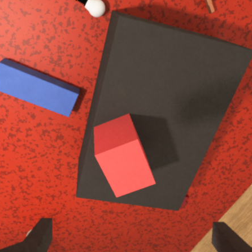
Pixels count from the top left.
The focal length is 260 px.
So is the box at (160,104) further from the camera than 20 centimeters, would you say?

Yes.

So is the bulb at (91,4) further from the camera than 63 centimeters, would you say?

No.

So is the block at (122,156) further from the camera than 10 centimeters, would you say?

Yes.

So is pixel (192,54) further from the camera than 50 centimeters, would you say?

No.

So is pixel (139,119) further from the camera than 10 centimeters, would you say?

Yes.

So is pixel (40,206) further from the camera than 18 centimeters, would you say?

Yes.

